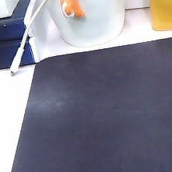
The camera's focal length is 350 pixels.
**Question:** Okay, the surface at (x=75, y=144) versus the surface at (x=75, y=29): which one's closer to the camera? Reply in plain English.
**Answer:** Out of the surface at (x=75, y=144) and the surface at (x=75, y=29), closest to the camera is the surface at (x=75, y=144).

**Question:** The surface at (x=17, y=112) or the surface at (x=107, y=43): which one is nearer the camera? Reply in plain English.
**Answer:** Between the surface at (x=17, y=112) and the surface at (x=107, y=43), the one closer to the camera is the surface at (x=17, y=112).

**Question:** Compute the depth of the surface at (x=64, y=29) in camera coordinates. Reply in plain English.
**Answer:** The surface at (x=64, y=29) lies at roughly 411 millimeters from the camera.

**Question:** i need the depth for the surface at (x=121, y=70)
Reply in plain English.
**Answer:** From the viewpoint of this photo, the surface at (x=121, y=70) is 362 millimeters away.

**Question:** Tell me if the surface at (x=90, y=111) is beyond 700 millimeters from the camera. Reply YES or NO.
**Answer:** NO

